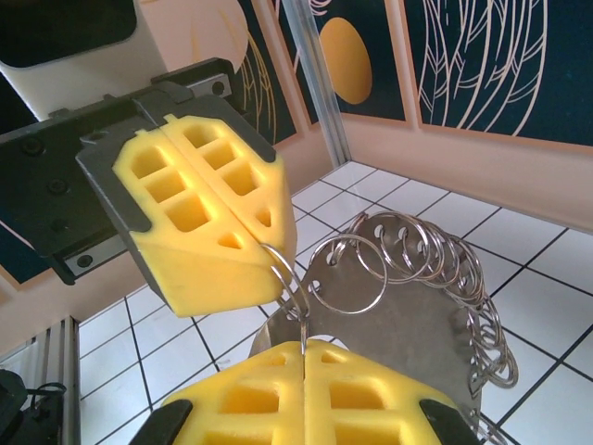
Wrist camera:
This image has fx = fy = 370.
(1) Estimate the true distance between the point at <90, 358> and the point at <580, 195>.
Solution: roughly 0.802 m
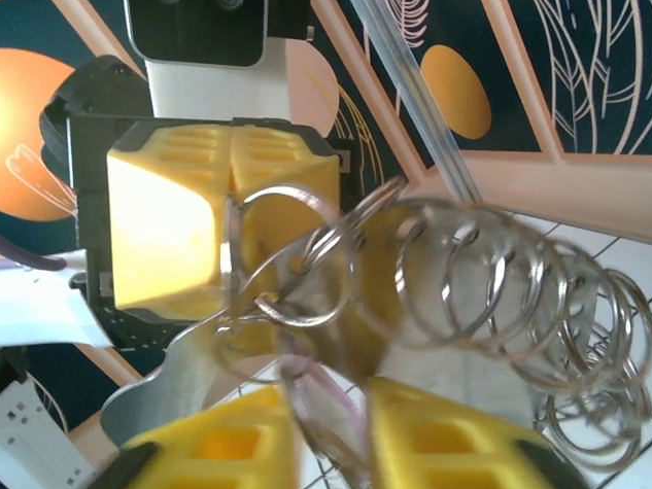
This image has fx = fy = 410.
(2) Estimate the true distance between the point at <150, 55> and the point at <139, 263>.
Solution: roughly 0.084 m
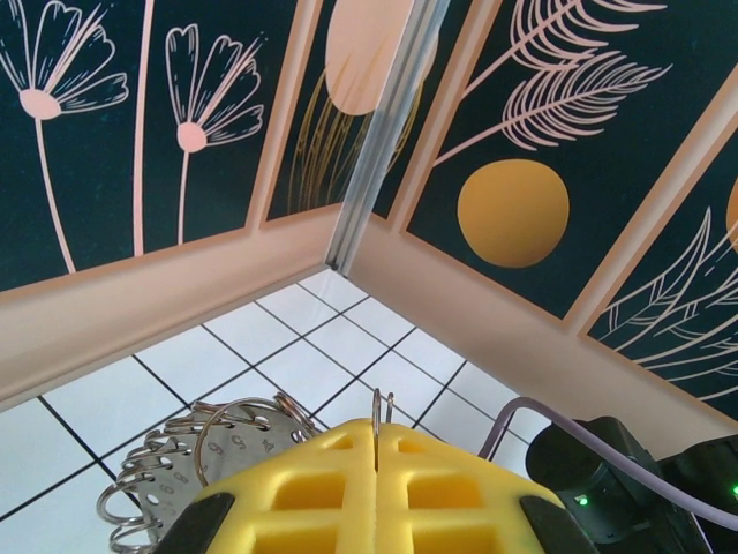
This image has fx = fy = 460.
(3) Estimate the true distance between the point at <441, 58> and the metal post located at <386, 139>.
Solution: roughly 0.152 m
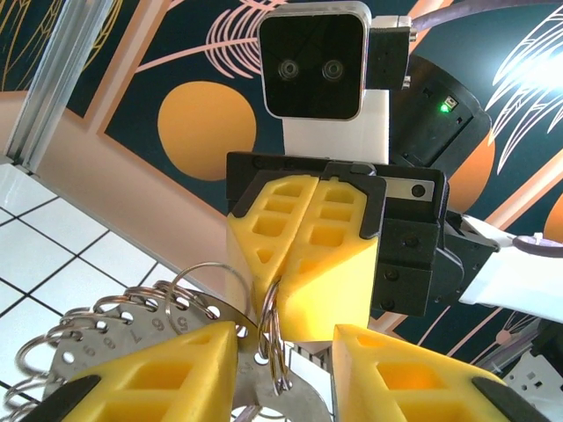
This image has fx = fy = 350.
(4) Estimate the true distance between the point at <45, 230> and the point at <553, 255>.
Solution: roughly 0.623 m
